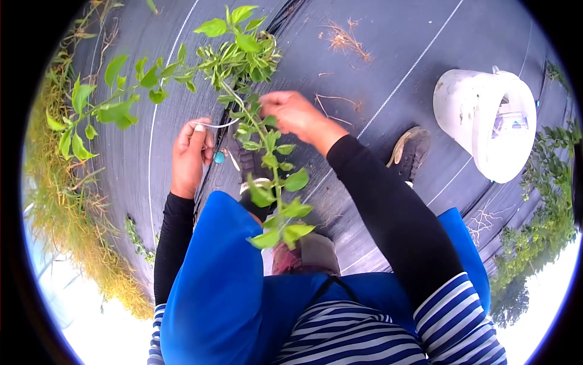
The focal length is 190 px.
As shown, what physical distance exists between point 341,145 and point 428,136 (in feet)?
1.083

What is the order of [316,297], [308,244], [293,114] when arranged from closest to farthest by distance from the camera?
[293,114], [316,297], [308,244]

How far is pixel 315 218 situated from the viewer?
617mm

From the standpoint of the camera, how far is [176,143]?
0.253 m

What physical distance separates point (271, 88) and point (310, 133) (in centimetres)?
17.7

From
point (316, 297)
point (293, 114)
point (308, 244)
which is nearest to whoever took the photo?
point (293, 114)

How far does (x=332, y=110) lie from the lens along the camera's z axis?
399 mm

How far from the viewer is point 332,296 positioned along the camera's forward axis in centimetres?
33.5

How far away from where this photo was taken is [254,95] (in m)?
0.259

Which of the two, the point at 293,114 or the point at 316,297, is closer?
the point at 293,114

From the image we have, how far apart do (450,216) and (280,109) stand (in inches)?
15.34

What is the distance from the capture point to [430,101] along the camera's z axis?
38.2 cm

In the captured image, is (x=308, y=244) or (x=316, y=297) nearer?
(x=316, y=297)

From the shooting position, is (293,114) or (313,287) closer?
(293,114)

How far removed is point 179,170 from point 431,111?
605mm

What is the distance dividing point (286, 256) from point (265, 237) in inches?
16.95

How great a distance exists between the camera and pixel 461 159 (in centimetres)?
45.3

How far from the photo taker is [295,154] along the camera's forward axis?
46.5 centimetres

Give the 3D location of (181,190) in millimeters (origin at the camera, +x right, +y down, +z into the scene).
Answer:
(-199, 7, 257)

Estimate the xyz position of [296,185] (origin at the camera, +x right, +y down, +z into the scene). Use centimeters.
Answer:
(-0.8, 0.0, 21.3)

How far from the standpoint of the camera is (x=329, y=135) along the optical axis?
25.2 cm

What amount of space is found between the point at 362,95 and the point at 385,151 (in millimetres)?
177

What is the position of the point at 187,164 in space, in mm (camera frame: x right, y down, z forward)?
(-185, -35, 255)
